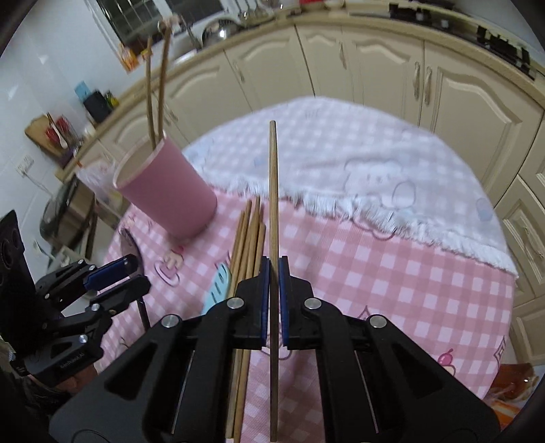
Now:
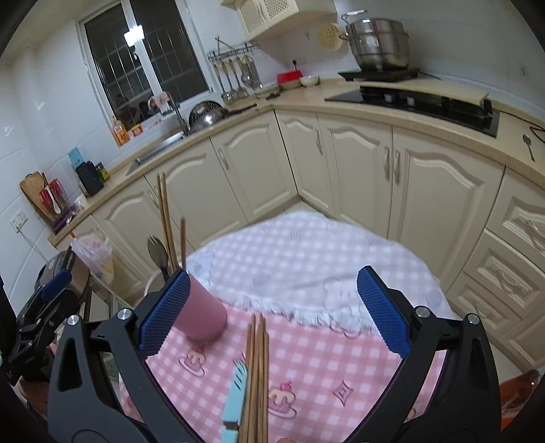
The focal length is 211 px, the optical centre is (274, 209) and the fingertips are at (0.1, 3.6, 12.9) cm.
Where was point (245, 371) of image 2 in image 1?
[227, 278]
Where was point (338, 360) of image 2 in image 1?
[362, 272]
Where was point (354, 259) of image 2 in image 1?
[385, 142]
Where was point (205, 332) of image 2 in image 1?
[187, 226]
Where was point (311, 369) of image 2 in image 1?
[322, 282]
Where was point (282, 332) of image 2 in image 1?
[285, 224]
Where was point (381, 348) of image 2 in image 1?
[423, 261]
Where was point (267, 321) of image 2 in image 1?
[266, 209]
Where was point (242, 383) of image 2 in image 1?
[221, 294]
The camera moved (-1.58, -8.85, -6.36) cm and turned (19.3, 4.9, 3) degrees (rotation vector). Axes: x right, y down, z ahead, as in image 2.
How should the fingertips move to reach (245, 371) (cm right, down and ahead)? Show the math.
In image 1: (227, 278)
Lens distortion: too large to triangulate
Estimated depth: about 21.6 cm
Right of the camera: about -3.9 cm
Down from the camera: about 21.5 cm
From the fingertips = (right, down, depth) - fingertips = (-3.9, 21.5, 21.6) - (0.1, 3.6, 12.9) = (-4.0, 17.9, 8.7) cm
Between the fingers? no
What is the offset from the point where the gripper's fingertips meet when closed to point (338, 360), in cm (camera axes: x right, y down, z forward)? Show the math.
In image 1: (362, 272)
Lens distortion: too large to triangulate
Estimated depth: about 20.5 cm
Right of the camera: about 8.0 cm
Down from the camera: about 18.8 cm
From the fingertips = (right, down, depth) - fingertips = (8.0, 18.8, 20.5) - (0.1, 3.6, 12.9) = (7.9, 15.2, 7.6) cm
Between the fingers? no
